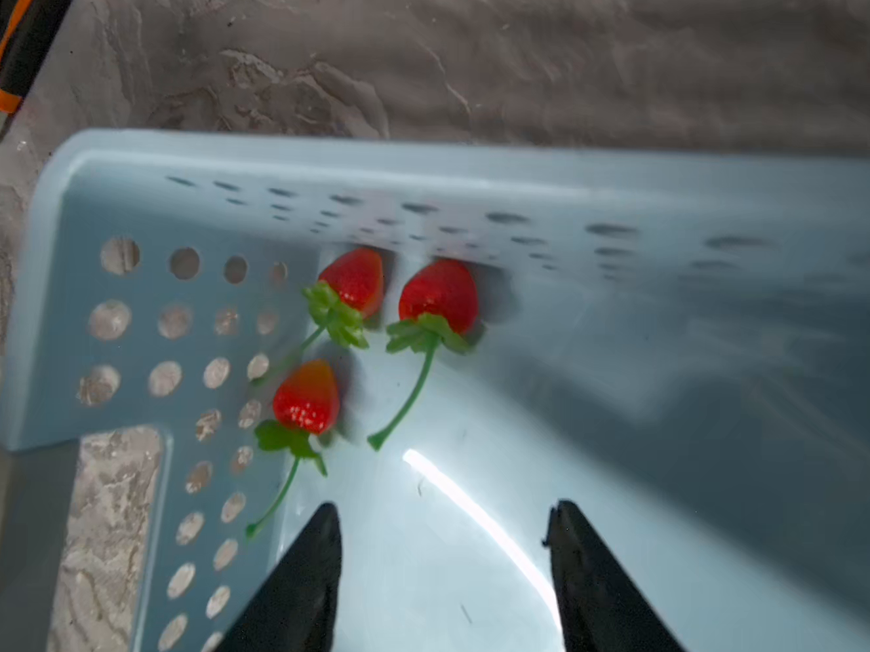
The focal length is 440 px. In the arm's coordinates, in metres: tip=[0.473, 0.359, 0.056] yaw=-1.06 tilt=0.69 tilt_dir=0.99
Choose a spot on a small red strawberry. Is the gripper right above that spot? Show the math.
Small red strawberry: pixel (308, 400)
Where the gripper would land: (504, 481)
Error right in the picture ≈ -0.061 m
Error up in the picture ≈ 0.022 m
Picture right, in the arm's axes = (cos(yaw), sin(yaw)) = (cos(-1.06), sin(-1.06)) = (0.489, -0.872)
Picture up, in the arm's axes = (-sin(yaw), cos(yaw)) = (0.872, 0.489)
Move = error right * picture right + error up * picture up = -0.061 * (0.489, -0.872) + 0.022 * (0.872, 0.489) = (-0.011, 0.064) m
New position = tip + move = (0.473, 0.359) + (-0.011, 0.064) = (0.462, 0.423) m
Distance to move = sqrt((-0.011)^2 + 0.064^2) = 0.065 m
Lined up (within 0.02 m)? 0.065 >= 0.02, so no
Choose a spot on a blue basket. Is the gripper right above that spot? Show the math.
Blue basket: pixel (785, 357)
Where the gripper would land: (504, 481)
Error right in the picture ≈ 0.073 m
Error up in the picture ≈ 0.036 m
Picture right, in the arm's axes = (cos(yaw), sin(yaw)) = (cos(-1.06), sin(-1.06)) = (0.489, -0.872)
Picture up, in the arm's axes = (-sin(yaw), cos(yaw)) = (0.872, 0.489)
Move = error right * picture right + error up * picture up = 0.073 * (0.489, -0.872) + 0.036 * (0.872, 0.489) = (0.067, -0.046) m
New position = tip + move = (0.473, 0.359) + (0.067, -0.046) = (0.540, 0.313) m
Distance to move = sqrt(0.067^2 + (-0.046)^2) = 0.081 m
Lined up (within 0.02 m)? 0.081 >= 0.02, so no
